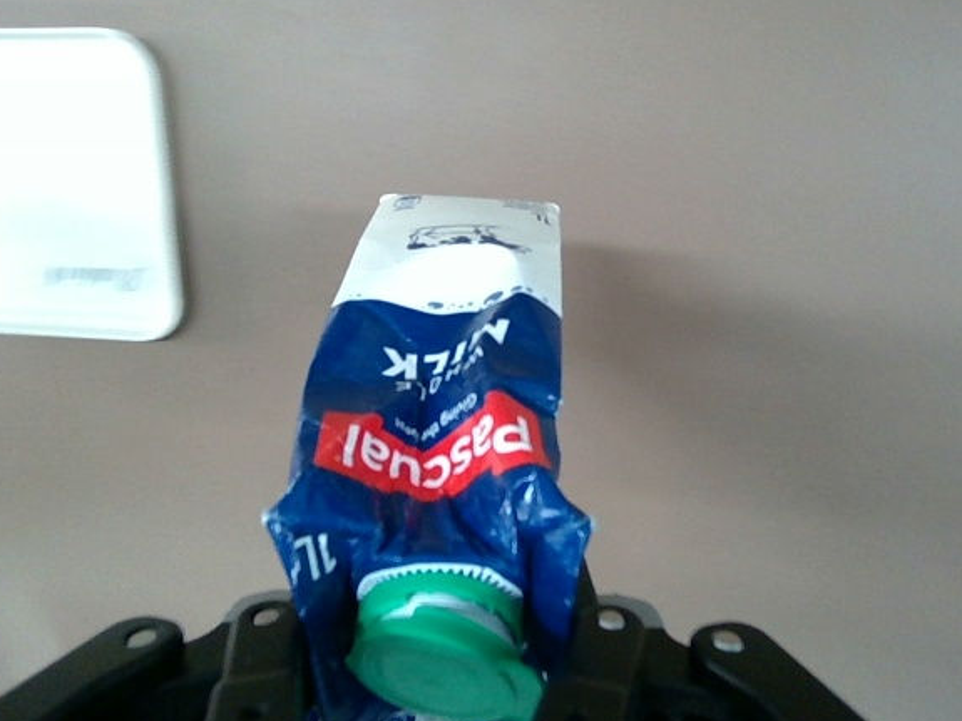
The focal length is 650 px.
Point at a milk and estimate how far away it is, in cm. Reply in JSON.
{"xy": [439, 427], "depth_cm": 12.0}
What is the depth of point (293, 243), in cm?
46.9
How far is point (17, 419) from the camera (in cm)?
54.8
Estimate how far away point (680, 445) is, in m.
0.464
